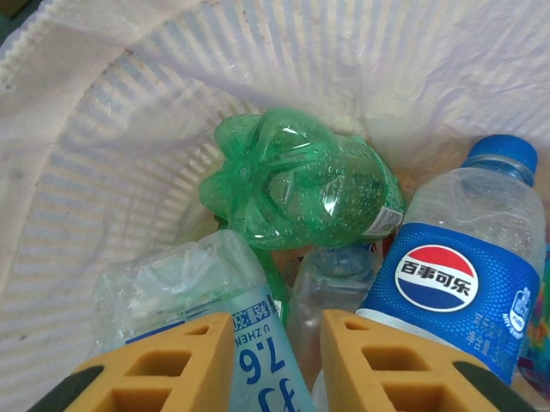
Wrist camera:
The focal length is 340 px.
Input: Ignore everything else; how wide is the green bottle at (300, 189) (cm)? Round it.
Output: About 5 cm.
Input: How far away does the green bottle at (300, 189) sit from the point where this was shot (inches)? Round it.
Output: About 5 in from the camera.
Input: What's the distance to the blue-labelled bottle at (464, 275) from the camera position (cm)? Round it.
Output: I'd say 11 cm.
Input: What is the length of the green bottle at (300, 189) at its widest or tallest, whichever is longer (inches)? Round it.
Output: It's about 4 in long.
